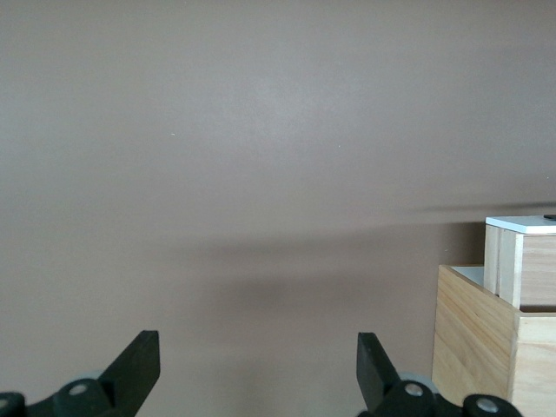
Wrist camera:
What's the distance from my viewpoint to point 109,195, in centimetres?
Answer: around 56.8 centimetres
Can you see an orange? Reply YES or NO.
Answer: NO
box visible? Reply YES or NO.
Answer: YES
